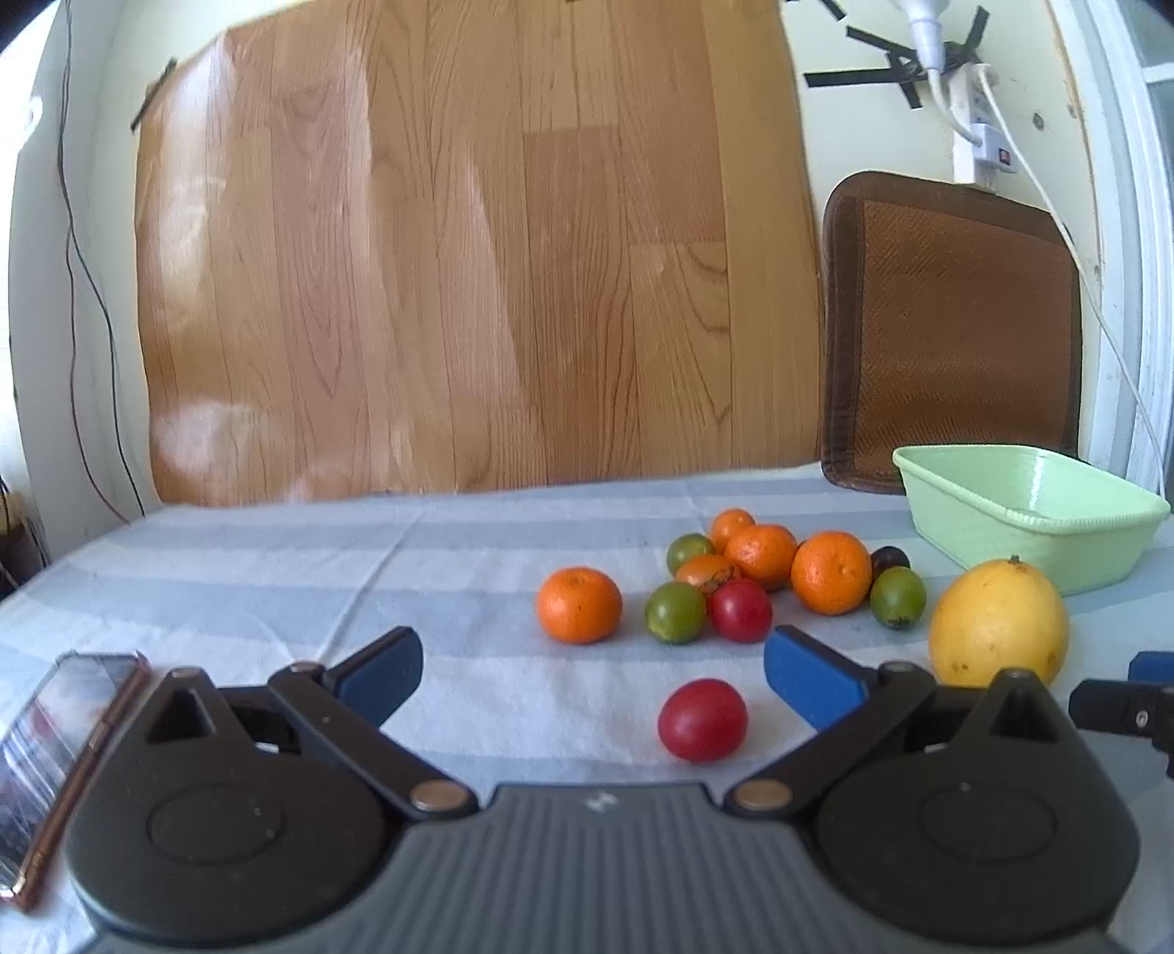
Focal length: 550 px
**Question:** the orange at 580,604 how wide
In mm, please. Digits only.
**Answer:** 39

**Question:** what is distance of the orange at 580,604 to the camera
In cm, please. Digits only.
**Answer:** 23.6

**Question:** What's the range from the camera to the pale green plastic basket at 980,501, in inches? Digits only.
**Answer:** 9.4

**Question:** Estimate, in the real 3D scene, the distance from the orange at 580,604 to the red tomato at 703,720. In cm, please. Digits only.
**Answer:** 8.7

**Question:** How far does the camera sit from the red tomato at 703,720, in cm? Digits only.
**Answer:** 16.4

